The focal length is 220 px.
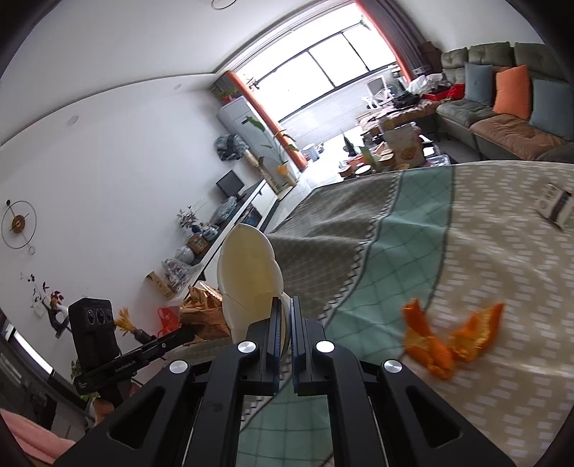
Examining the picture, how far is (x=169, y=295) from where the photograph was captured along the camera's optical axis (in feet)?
5.539

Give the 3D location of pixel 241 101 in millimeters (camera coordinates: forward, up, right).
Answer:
(2880, 2302, -652)

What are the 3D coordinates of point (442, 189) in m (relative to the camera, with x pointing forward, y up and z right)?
(0.220, 0.074, 0.202)

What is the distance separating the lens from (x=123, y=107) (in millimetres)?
1688

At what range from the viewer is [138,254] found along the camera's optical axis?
1638 mm

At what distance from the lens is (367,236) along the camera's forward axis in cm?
24.8

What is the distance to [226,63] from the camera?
99.91 inches

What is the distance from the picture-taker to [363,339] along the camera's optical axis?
0.163m

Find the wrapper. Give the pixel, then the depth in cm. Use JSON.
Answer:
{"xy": [203, 311], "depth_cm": 22.6}

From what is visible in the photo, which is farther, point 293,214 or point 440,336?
point 293,214

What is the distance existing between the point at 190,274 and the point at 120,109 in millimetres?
2169

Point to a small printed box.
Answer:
[554,208]

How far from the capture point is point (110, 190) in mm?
1526

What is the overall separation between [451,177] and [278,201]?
9.675ft

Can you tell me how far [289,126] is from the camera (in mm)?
4385

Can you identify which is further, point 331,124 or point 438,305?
point 331,124

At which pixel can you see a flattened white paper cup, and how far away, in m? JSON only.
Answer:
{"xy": [249, 277], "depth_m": 0.127}

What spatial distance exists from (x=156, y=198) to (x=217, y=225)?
743mm

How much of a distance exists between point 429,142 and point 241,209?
6.406ft
